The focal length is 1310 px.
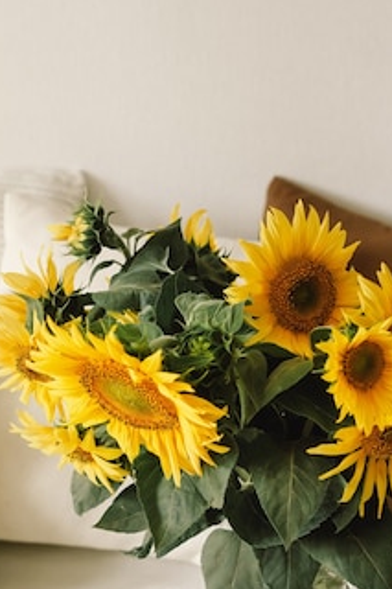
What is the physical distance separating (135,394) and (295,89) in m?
1.12

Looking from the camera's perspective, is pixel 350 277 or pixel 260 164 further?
pixel 260 164

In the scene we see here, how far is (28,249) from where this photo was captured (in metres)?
1.88

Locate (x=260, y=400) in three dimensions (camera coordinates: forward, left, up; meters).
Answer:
(1.02, -0.05, -0.08)

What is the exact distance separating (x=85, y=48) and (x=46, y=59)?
0.06 metres

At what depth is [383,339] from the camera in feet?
3.25

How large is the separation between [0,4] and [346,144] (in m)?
0.58

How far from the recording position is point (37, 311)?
1.08 meters

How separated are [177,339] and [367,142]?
1110mm

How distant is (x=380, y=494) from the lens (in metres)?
1.05

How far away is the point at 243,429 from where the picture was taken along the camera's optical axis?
1069 mm

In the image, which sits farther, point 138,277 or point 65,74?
point 65,74

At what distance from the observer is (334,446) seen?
101 cm

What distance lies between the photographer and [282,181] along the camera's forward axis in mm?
2037

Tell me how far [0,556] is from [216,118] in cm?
75

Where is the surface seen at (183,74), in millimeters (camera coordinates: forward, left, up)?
(2042, 20, 341)

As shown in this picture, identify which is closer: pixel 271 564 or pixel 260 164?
pixel 271 564

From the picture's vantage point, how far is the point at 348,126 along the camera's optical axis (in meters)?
2.04

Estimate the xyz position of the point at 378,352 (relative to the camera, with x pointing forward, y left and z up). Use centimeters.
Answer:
(100, -14, -4)

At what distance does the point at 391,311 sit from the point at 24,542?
3.16 feet

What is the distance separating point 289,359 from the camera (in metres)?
1.05
